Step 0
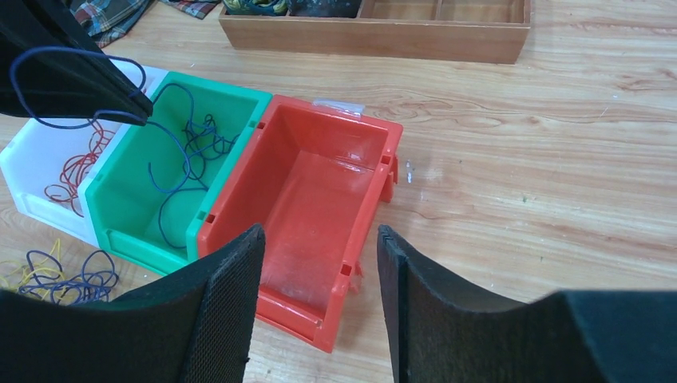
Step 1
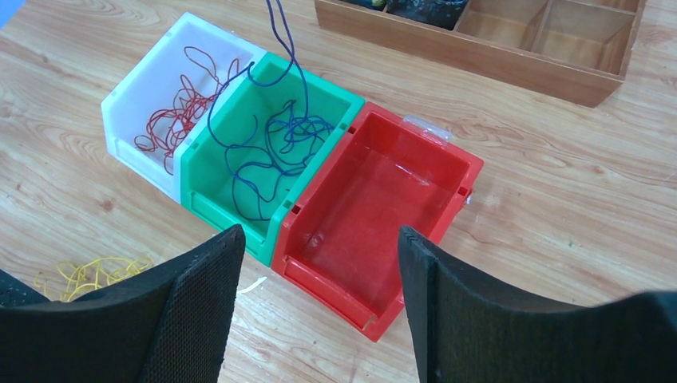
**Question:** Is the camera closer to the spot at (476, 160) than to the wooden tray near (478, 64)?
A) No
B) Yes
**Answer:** B)

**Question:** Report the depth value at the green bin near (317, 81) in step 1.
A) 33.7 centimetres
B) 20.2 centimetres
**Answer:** A)

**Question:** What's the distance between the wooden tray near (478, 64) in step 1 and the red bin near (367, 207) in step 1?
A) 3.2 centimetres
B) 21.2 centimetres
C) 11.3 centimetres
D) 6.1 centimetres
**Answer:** B)

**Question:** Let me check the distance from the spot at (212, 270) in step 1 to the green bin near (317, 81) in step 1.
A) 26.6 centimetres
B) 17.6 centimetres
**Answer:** A)

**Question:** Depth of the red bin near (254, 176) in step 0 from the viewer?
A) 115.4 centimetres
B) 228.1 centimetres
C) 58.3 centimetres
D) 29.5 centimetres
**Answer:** D)

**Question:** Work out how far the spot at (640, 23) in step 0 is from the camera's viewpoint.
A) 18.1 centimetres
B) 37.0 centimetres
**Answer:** B)

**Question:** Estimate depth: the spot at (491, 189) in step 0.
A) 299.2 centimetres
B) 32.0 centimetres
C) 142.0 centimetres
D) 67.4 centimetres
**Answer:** B)

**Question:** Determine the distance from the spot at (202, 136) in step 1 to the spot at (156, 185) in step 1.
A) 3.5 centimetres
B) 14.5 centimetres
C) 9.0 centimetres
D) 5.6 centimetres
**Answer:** C)

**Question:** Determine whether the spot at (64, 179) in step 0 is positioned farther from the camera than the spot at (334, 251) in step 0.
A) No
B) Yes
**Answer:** B)

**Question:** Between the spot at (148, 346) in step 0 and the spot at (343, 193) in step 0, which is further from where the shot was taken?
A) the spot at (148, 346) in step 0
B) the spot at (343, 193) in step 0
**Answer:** B)

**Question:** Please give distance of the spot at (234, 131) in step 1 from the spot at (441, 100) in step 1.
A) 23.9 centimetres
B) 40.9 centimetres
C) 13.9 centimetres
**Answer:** A)

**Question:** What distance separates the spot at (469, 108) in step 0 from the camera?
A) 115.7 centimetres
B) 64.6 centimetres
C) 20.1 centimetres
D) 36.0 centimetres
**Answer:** D)

